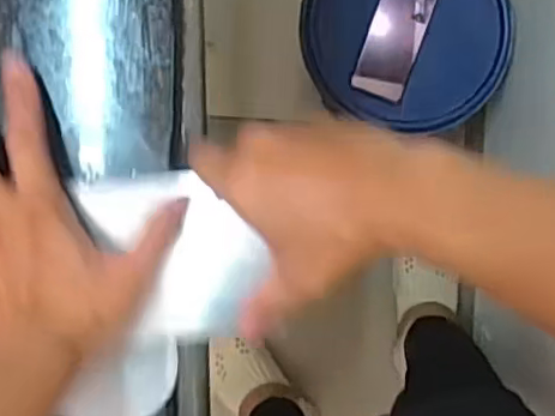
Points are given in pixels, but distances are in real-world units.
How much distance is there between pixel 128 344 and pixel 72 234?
76 millimetres

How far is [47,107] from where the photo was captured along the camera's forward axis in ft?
1.41

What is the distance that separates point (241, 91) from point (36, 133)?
95.5 centimetres

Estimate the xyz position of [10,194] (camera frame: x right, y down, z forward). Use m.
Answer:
(-0.141, -0.007, 0.409)

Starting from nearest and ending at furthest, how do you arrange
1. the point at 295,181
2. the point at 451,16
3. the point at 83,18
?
the point at 295,181
the point at 83,18
the point at 451,16

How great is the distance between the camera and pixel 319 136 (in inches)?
14.99

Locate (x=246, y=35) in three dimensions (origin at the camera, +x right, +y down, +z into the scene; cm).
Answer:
(-5.4, -30.7, 133.6)

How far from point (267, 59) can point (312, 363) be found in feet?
1.79

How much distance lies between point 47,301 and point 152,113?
121 mm

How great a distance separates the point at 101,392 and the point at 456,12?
0.77m

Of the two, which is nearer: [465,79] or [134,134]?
[134,134]

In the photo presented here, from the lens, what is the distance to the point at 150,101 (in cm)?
43.7

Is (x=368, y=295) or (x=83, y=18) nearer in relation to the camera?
(x=83, y=18)

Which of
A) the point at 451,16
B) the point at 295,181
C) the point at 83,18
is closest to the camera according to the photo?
the point at 295,181

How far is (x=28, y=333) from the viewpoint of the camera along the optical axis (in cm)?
39.0

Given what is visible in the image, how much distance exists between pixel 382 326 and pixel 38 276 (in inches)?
36.66

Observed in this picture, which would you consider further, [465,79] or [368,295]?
[368,295]

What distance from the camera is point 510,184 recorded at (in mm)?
306

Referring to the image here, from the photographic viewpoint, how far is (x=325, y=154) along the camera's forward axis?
37.6 centimetres

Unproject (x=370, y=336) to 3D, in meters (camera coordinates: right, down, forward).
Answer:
(0.161, 0.221, 1.265)

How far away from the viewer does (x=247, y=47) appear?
1341 millimetres

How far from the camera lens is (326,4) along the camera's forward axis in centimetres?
101.7

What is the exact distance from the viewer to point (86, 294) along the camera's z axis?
1.312 feet
